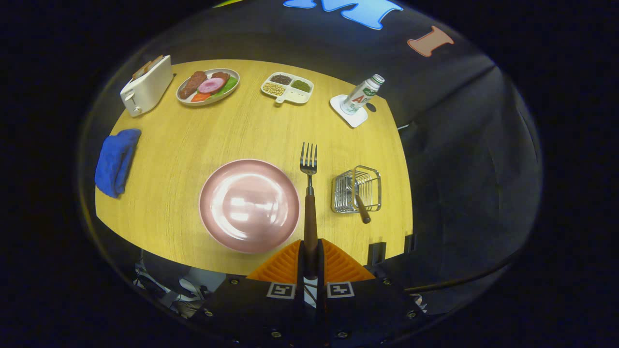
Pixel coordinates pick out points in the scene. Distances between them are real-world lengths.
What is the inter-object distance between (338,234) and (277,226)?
0.152m

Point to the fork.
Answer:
(309,193)

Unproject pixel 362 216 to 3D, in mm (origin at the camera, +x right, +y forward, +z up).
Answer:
(80, 243, -67)

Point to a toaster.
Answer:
(147, 85)

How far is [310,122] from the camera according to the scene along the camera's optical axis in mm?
439

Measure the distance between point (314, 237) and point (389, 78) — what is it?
82.9cm

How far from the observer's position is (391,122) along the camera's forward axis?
630mm

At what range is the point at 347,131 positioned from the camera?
0.486 metres

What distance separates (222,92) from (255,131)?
18.7cm

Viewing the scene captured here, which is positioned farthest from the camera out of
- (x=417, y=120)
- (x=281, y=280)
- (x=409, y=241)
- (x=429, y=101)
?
(x=417, y=120)

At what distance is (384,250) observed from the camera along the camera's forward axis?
38.1 cm

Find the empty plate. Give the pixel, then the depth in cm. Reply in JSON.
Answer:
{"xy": [249, 205], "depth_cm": 29.7}

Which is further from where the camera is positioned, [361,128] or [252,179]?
[361,128]

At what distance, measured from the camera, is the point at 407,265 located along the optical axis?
2.581ft

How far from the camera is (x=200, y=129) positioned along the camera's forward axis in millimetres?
306

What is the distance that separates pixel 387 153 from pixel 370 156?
0.099m

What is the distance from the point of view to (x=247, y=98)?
1.260 ft

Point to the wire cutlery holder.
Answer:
(357,189)

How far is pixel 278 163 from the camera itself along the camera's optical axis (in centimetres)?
35.9

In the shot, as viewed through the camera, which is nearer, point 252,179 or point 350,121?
point 252,179

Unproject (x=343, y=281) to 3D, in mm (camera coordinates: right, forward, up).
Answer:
(18, 74, -68)

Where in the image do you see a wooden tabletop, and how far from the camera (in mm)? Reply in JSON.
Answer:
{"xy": [232, 130], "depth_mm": 339}

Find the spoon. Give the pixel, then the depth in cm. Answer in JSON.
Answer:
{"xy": [361, 209], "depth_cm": 26.5}
